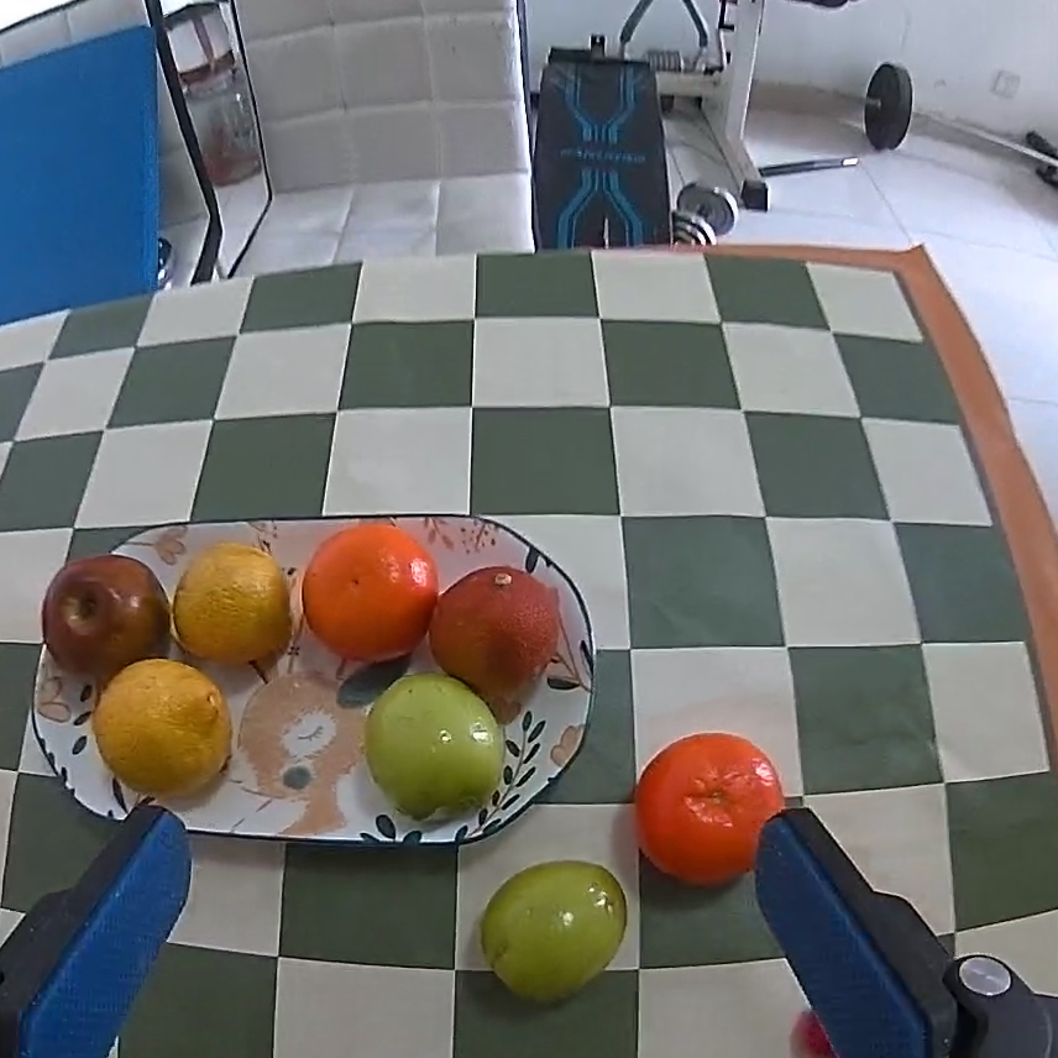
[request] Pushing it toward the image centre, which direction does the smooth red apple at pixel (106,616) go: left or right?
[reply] right
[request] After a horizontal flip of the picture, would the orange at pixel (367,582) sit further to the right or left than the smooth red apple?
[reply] left
